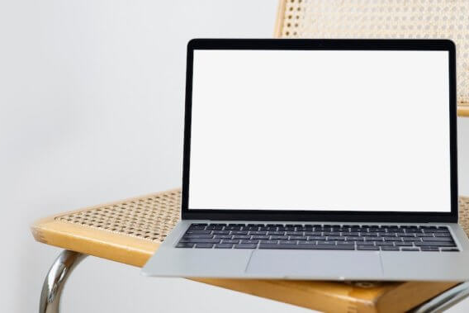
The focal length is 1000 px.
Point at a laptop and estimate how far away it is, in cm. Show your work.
Location: (319, 163)
Opposite edges: (185, 163), (455, 163)
Size in pixels = 455 - 185 = 270 px
True size ~ 29.3 cm
Distance = focal length * true size / size in pixels = 1000 * 29.3 / 270 = 108.5 cm
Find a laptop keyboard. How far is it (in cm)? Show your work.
Location: (319, 238)
Opposite edges: (182, 238), (455, 243)
Size in pixels = sqrt((455 - 182)**2 + (243 - 238)**2) = 273 px
True size ~ 27.5 cm
Distance = focal length * true size / size in pixels = 1000 * 27.5 / 273 = 100.7 cm
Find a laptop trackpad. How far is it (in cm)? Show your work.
Location: (314, 264)
Opposite edges: (248, 264), (380, 264)
Size in pixels = 380 - 248 = 132 px
True size ~ 12.2 cm
Distance = focal length * true size / size in pixels = 1000 * 12.2 / 132 = 92.4 cm
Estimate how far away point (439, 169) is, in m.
1.080
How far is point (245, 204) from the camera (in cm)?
108.2
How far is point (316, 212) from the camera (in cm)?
107.4
